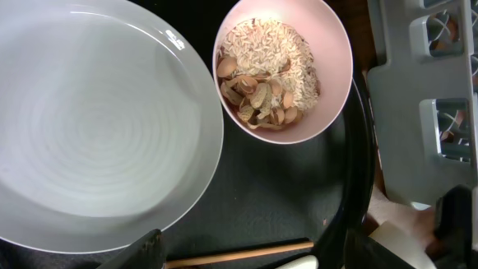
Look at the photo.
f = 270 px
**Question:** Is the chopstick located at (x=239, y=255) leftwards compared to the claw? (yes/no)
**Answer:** Yes

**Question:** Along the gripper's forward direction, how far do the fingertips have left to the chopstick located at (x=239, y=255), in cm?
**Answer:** 12.3 cm ahead.

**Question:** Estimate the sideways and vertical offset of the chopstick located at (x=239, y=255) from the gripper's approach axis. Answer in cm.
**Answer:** It's 1.7 cm to the left and 14.2 cm down in the gripper's frame.

